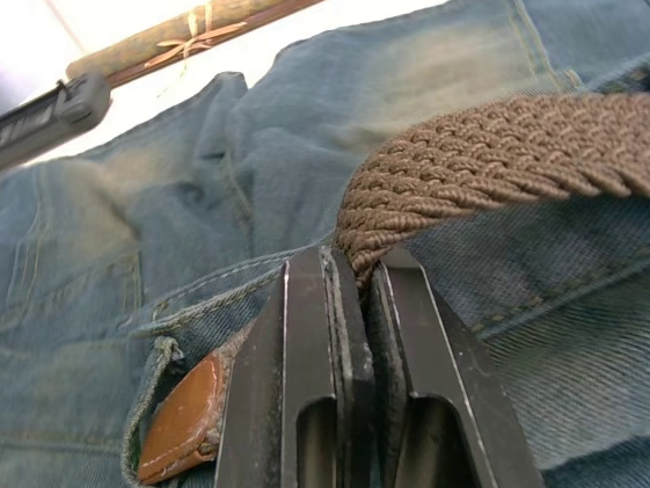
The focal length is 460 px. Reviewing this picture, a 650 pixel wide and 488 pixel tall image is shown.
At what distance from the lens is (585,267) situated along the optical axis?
97mm

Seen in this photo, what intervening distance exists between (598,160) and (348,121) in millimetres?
197

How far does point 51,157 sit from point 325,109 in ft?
1.176

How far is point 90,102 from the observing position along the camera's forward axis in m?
0.482

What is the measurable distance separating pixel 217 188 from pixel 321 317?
0.200 m

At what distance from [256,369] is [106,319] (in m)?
0.174

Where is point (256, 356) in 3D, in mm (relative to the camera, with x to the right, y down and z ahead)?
(-10, 16, 65)

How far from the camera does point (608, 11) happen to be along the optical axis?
10.19 inches

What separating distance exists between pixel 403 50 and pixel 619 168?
0.905ft

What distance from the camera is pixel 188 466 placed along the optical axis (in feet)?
0.416

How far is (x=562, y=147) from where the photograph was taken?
3.07 inches

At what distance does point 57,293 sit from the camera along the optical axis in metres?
0.243

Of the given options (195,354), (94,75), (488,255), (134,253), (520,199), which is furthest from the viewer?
(94,75)

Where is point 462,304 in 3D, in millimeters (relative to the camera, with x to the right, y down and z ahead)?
(31, 14, 103)

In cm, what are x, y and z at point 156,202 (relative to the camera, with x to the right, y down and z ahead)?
(-10.2, -2.5, 27.2)

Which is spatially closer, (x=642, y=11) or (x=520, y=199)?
(x=520, y=199)

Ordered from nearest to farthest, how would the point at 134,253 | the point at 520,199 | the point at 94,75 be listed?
1. the point at 520,199
2. the point at 134,253
3. the point at 94,75

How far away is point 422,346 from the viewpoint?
64mm

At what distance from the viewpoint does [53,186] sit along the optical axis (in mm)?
354

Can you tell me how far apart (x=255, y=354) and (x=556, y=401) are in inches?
2.56

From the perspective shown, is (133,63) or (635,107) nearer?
(635,107)

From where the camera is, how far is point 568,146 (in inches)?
3.08

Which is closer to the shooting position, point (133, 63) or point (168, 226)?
point (168, 226)
